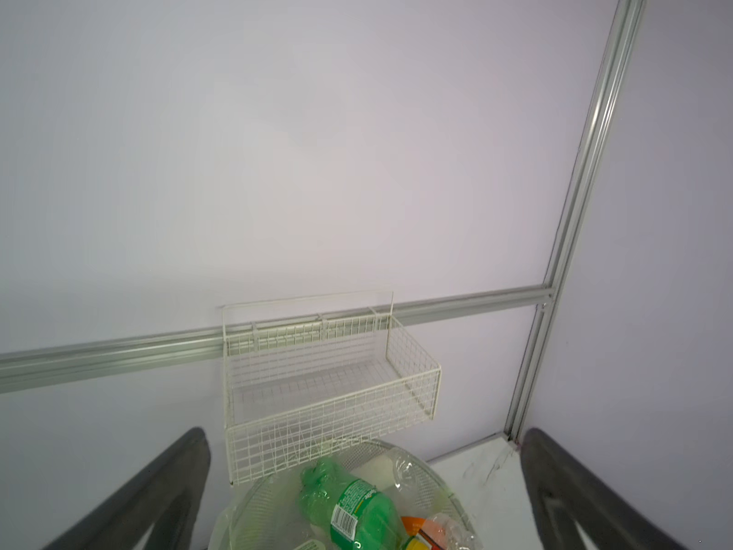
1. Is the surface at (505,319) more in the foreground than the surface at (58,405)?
no
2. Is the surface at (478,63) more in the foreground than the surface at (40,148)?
no
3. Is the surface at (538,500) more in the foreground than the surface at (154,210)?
yes
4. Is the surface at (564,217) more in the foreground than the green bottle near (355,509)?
no
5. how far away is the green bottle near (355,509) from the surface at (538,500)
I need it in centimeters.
Looks like 31.6cm.
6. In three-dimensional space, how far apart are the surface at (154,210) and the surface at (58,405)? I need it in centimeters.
About 26.3cm apart.
